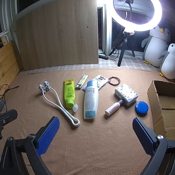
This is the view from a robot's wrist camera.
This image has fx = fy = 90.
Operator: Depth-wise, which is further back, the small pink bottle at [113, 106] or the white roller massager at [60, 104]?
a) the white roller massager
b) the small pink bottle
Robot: a)
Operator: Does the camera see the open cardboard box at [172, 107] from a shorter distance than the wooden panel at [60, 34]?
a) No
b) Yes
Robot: b)
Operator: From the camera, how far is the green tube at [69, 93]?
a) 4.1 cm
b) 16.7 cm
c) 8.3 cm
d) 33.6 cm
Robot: d)
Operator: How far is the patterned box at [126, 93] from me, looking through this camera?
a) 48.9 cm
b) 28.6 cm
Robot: b)
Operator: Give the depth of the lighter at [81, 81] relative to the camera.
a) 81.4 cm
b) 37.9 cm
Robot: b)
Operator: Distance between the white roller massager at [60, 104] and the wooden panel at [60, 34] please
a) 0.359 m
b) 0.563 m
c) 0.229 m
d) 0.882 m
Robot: a)
